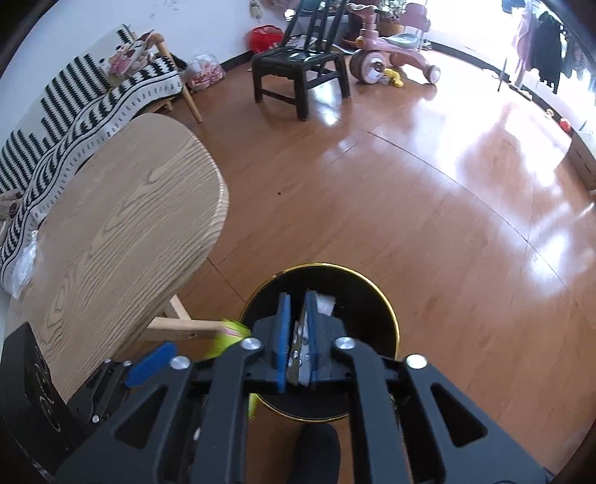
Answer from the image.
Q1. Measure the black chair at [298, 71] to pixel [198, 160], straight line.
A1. 85.2 centimeters

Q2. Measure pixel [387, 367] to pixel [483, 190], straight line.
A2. 98.0 centimeters

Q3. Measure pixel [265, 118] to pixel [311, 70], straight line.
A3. 35.0 centimeters

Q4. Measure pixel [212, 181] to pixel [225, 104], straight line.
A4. 134.1 centimeters

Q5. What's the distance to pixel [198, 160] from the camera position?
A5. 24.2 centimeters

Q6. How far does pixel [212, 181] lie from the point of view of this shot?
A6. 22.0 centimeters

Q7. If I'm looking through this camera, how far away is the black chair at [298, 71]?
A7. 78.3 centimeters

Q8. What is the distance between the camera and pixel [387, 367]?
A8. 7.1 centimeters

